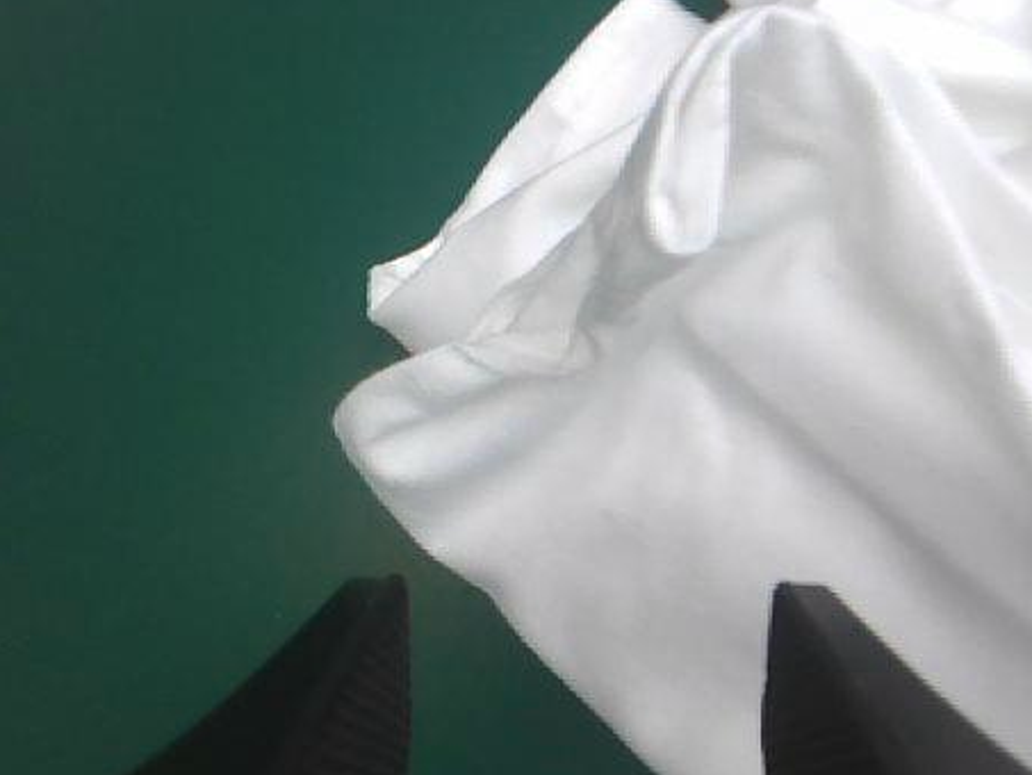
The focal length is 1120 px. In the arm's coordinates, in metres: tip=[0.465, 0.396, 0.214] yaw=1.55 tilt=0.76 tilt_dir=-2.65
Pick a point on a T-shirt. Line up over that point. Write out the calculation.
T-shirt: at (848, 327)
Going straight down, the gripper lands at: (807, 677)
Error right in the picture ≈ 0.012 m
Error up in the picture ≈ 0.067 m
Picture right, in the arm's axes = (cos(yaw), sin(yaw)) = (cos(1.55), sin(1.55)) = (0.021, 1.000)
Picture up, in the arm's axes = (-sin(yaw), cos(yaw)) = (-1.000, 0.021)
Move = error right × picture right + error up × picture up = 0.012 × (0.021, 1.000) + 0.067 × (-1.000, 0.021) = (-0.067, 0.013) m
New position = tip + move = (0.465, 0.396) + (-0.067, 0.013) = (0.398, 0.409) m
Distance to move = √((-0.067)² + 0.013²) = 0.068 m
Lined up before the move (within 0.02 m)? 0.068 ≥ 0.02, so no
